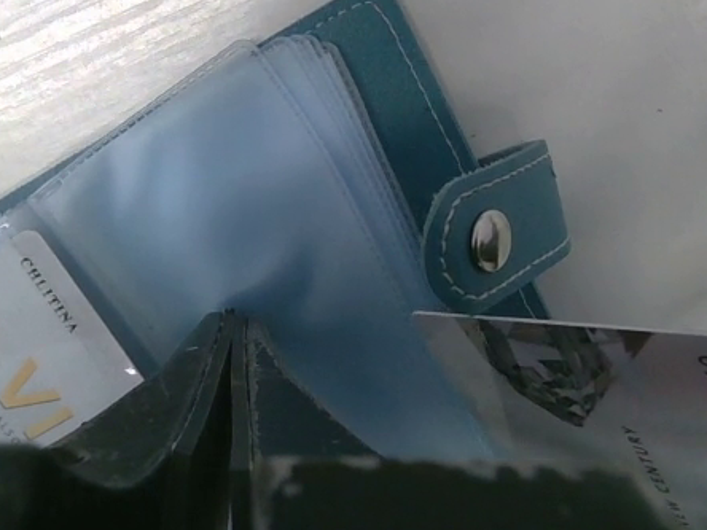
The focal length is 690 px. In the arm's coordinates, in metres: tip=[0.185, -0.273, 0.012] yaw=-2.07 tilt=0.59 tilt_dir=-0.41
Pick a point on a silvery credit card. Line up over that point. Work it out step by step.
Silvery credit card: pixel (645, 401)
Where the gripper would land: (239, 319)
Error right in the picture ≈ 0.060 m
Error up in the picture ≈ 0.013 m (measured parallel to the ground, though from here the point appears below the landing spot)
Picture right, in the arm's axes = (cos(yaw), sin(yaw)) = (cos(-2.07), sin(-2.07)) = (-0.479, -0.878)
Picture up, in the arm's axes = (-sin(yaw), cos(yaw)) = (0.878, -0.479)
Move = error right × picture right + error up × picture up = 0.060 × (-0.479, -0.878) + 0.013 × (0.878, -0.479) = (-0.017, -0.059) m
New position = tip + move = (0.185, -0.273) + (-0.017, -0.059) = (0.168, -0.332) m
Length of the move = √((-0.017)² + (-0.059)²) = 0.061 m
Already lined up (within 0.02 m)? 0.061 ≥ 0.02, so no
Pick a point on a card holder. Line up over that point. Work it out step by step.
Card holder: pixel (397, 405)
Where the gripper would land: (239, 319)
Error right in the picture ≈ 0.034 m
Error up in the picture ≈ -0.014 m
Picture right, in the arm's axes = (cos(yaw), sin(yaw)) = (cos(-2.07), sin(-2.07)) = (-0.479, -0.878)
Picture up, in the arm's axes = (-sin(yaw), cos(yaw)) = (0.878, -0.479)
Move = error right × picture right + error up × picture up = 0.034 × (-0.479, -0.878) + (-0.014) × (0.878, -0.479) = (-0.029, -0.023) m
New position = tip + move = (0.185, -0.273) + (-0.029, -0.023) = (0.156, -0.296) m
Length of the move = √((-0.029)² + (-0.023)²) = 0.037 m
Already lined up (within 0.02 m)? 0.037 ≥ 0.02, so no
